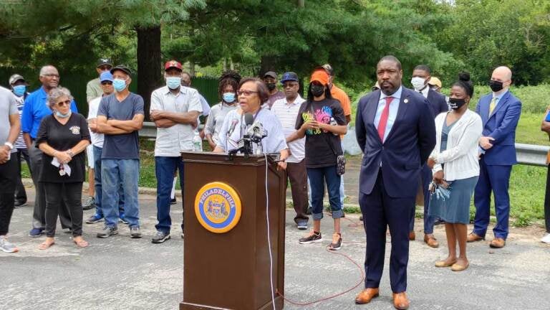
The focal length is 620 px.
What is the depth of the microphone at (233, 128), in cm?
558.6
